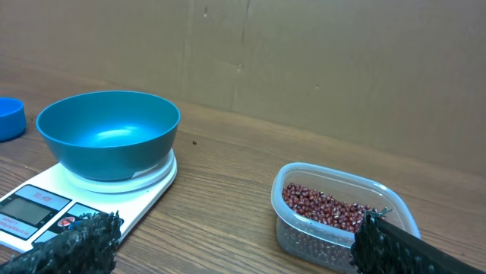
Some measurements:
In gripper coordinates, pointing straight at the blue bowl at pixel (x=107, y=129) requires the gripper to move down.
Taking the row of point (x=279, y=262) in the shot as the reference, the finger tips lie above it.
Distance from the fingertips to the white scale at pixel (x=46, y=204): 29.5 cm.
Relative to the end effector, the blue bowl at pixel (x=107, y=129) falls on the left.
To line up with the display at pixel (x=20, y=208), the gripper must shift left.
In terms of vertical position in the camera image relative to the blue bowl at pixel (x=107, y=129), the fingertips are further down.
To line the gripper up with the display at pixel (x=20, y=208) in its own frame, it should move 24.7 cm left and 11.7 cm down.
